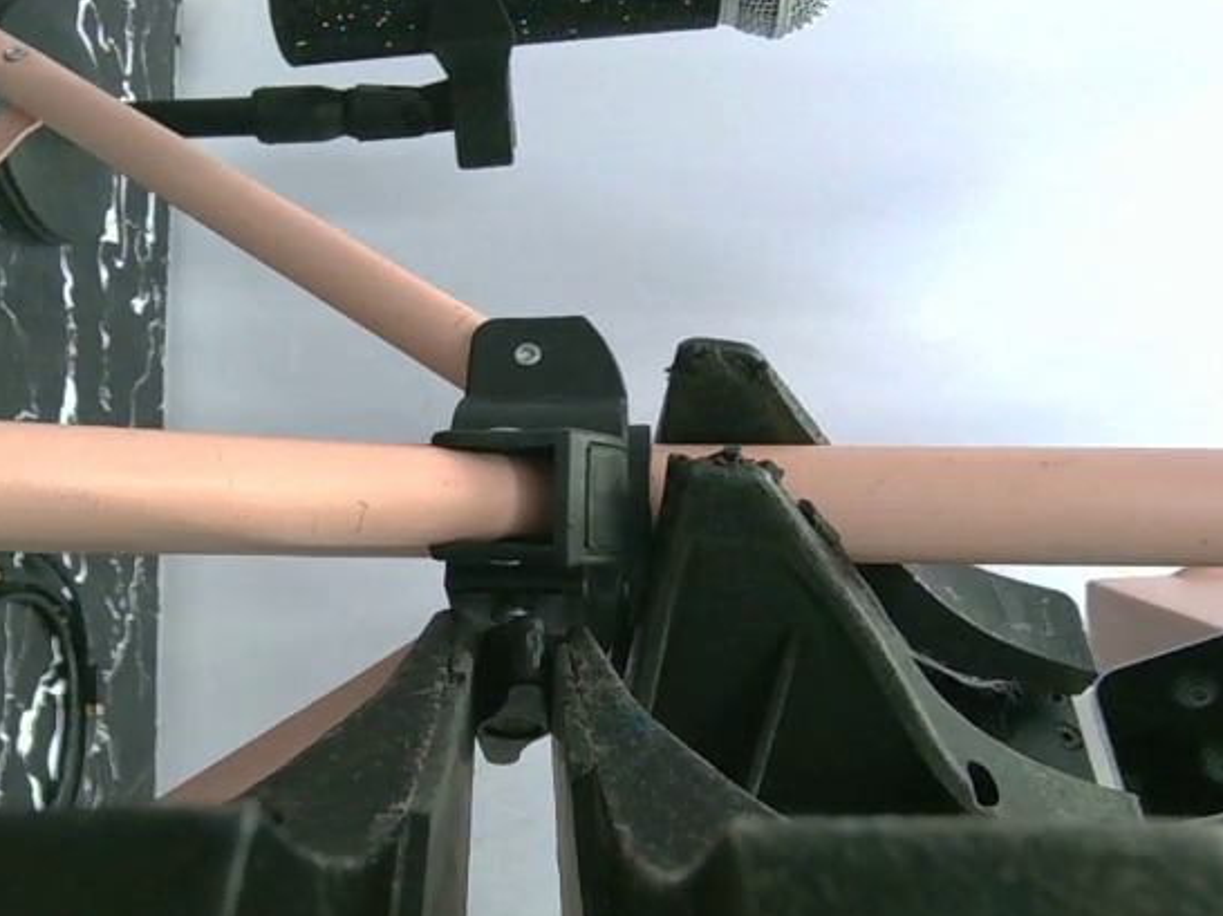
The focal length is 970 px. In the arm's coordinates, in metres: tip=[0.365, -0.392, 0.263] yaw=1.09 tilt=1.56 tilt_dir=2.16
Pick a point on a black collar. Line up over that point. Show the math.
Black collar: at (545, 458)
Spot straight below the gripper: (511, 639)
Error right in the image ≈ -0.021 m (measured in the arm's xy plane; from this camera angle, the point appears right of the landing spot)
Error up in the image ≈ 0.023 m
Image right, in the arm's axes = (cos(yaw), sin(yaw)) = (cos(1.09), sin(1.09)) = (0.462, 0.887)
Image up, in the arm's axes = (-sin(yaw), cos(yaw)) = (-0.887, 0.462)
Move = error right * image right + error up * image up = -0.021 * (0.462, 0.887) + 0.023 * (-0.887, 0.462) = (-0.030, -0.008) m
Goal = tip + move = (0.365, -0.392) + (-0.030, -0.008) = (0.335, -0.400) m
Length of the move = sqrt((-0.030)^2 + (-0.008)^2) = 0.031 m
Already lined up (within 0.02 m)? 0.031 >= 0.02, so no
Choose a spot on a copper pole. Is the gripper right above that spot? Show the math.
Copper pole: at (23, 478)
Spot straight below the gripper: (511, 639)
Error right in the image ≈ -0.053 m
Error up in the image ≈ 0.012 m
Image right, in the arm's axes = (cos(yaw), sin(yaw)) = (cos(1.09), sin(1.09)) = (0.462, 0.887)
Image up, in the arm's axes = (-sin(yaw), cos(yaw)) = (-0.887, 0.462)
Move = error right * image right + error up * image up = -0.053 * (0.462, 0.887) + 0.012 * (-0.887, 0.462) = (-0.035, -0.041) m
Goal = tip + move = (0.365, -0.392) + (-0.035, -0.041) = (0.330, -0.433) m
Length of the move = sqrt((-0.035)^2 + (-0.041)^2) = 0.054 m
Lined up (within 0.02 m)? 0.054 >= 0.02, so no
